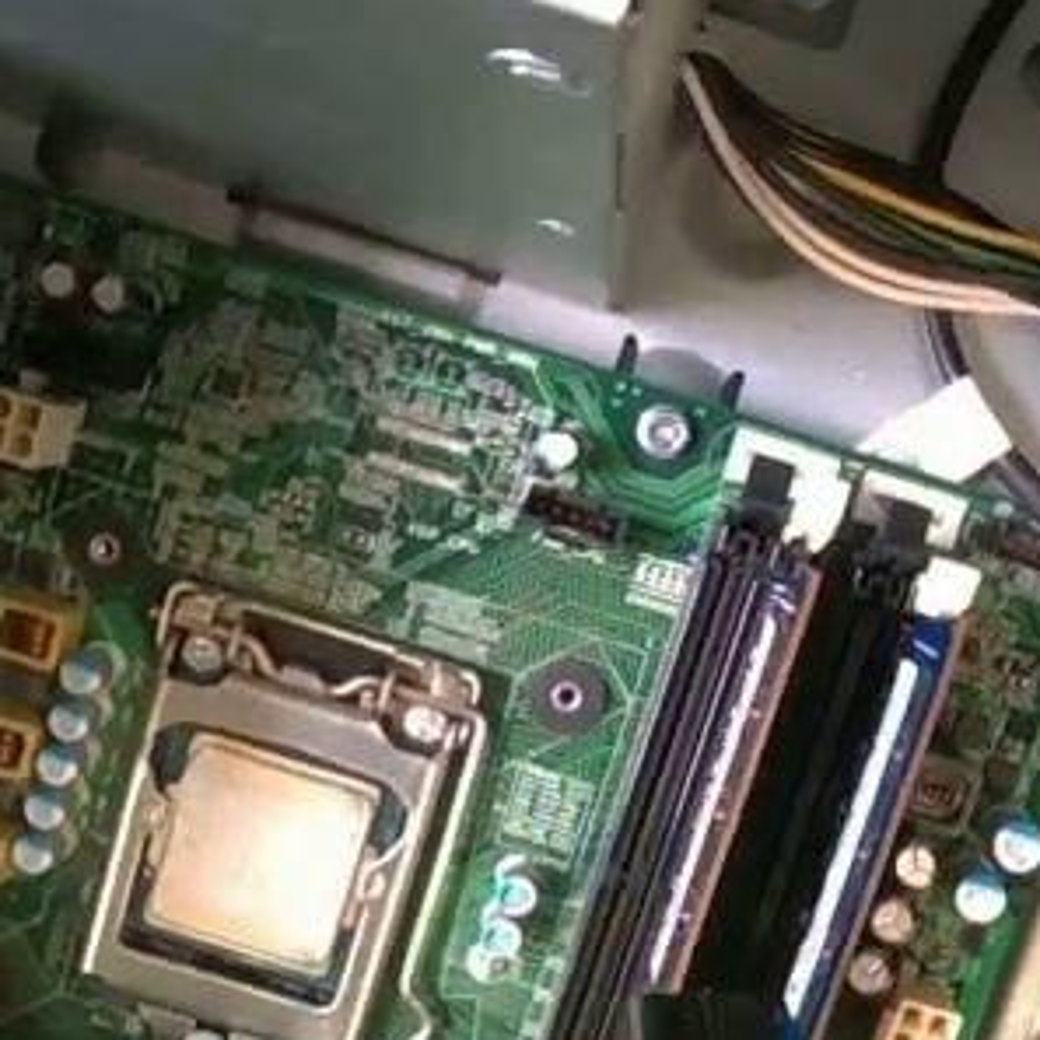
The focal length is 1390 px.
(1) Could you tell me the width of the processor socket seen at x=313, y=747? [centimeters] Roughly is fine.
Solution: That'd be about 5 cm.
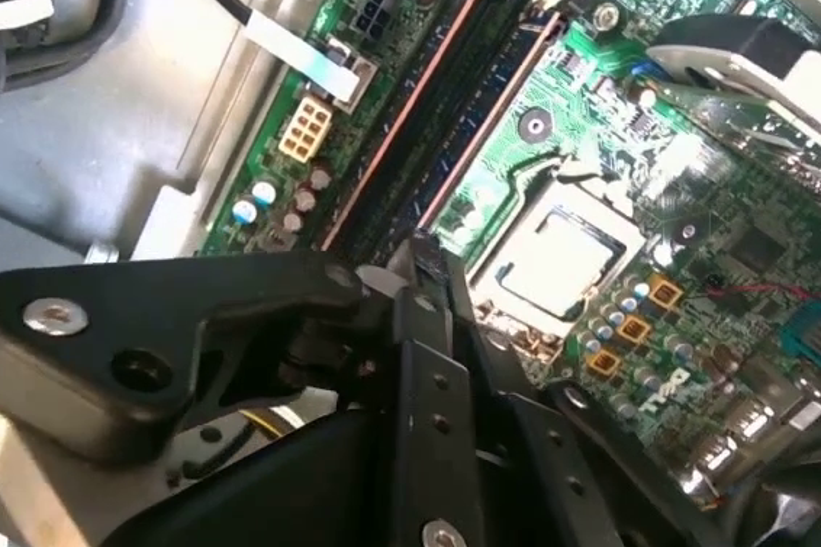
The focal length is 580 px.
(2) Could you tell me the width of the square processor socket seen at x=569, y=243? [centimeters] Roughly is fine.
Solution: That'd be about 5 cm.
